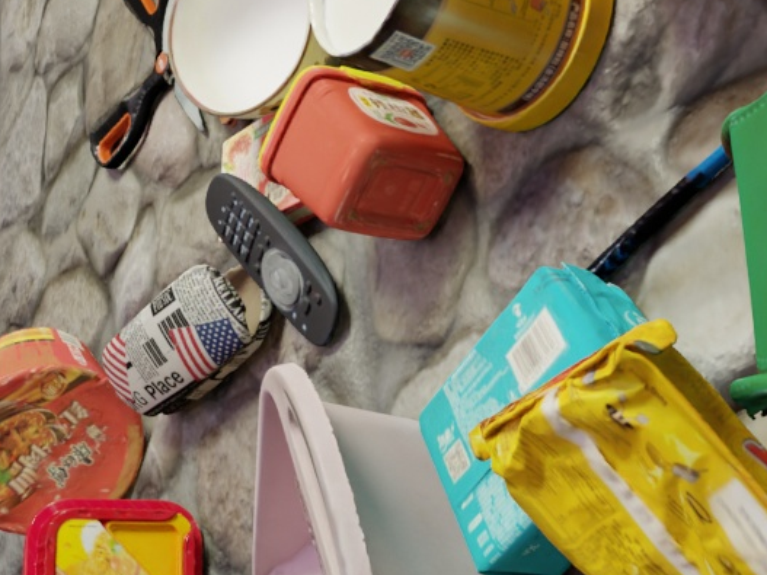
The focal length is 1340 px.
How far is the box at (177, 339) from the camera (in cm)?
89.0
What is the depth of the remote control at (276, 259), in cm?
83.2
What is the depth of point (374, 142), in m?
0.696
